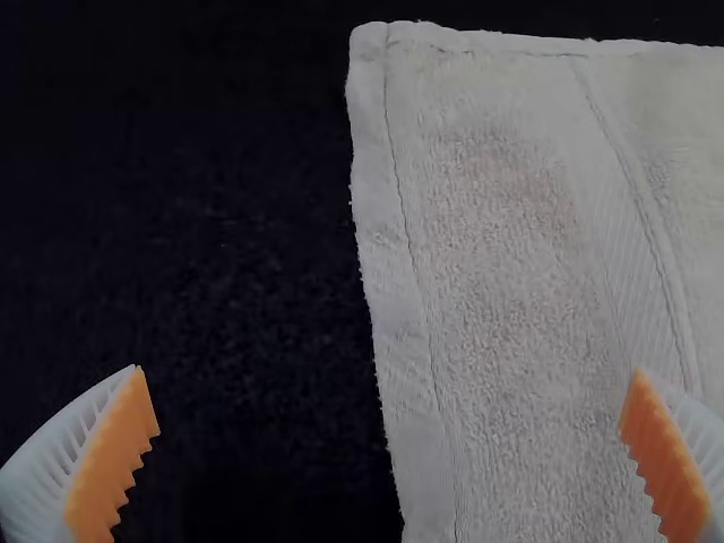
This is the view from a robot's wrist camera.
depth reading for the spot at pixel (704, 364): 6 inches
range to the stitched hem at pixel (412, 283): 6 inches
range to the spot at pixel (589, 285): 7 inches
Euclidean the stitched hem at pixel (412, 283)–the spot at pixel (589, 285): 2 inches
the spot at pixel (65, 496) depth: 3 inches
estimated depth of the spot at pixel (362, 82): 7 inches
